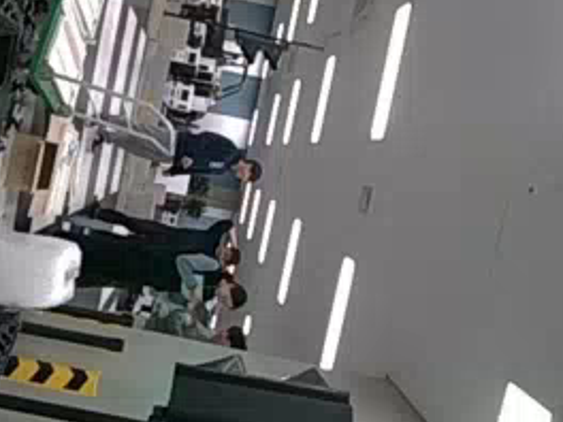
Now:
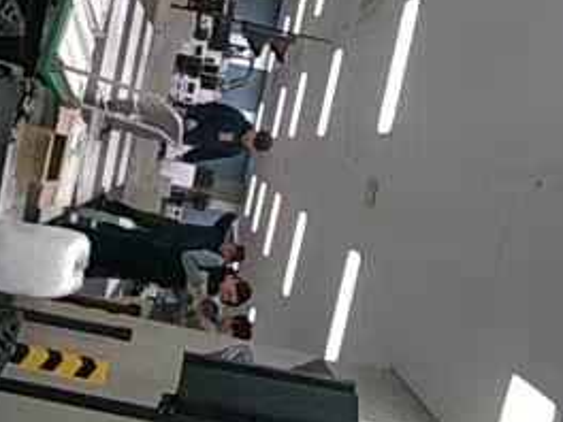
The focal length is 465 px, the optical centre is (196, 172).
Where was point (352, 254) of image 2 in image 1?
[347, 261]
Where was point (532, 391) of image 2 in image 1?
[528, 400]
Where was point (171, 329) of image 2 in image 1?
[163, 338]
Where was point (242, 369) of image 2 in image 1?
[234, 381]
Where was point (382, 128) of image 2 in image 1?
[376, 135]
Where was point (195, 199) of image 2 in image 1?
[189, 206]
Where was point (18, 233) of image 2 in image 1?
[8, 242]
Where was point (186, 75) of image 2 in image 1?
[180, 83]
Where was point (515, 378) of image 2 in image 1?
[510, 386]
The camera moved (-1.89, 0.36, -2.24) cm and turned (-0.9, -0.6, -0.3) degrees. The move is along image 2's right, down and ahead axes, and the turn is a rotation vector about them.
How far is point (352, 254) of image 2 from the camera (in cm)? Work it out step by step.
Same point in image 1: (347, 261)
Lens distortion: small
With the camera's turn undone = (347, 261) rotated by (0.9, 0.6, 0.3) degrees = (352, 255)
Disparity in y = 255 - 254 = 1 px, too small to triangulate
Depth by eye ~ 445.8 cm
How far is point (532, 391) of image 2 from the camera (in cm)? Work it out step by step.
Same point in image 1: (528, 400)
Lens distortion: small
With the camera's turn undone = (528, 400) rotated by (0.9, 0.6, 0.3) degrees = (532, 394)
Disparity in y = 394 - 391 = 3 px, too small to triangulate
Depth by eye ~ 200.5 cm
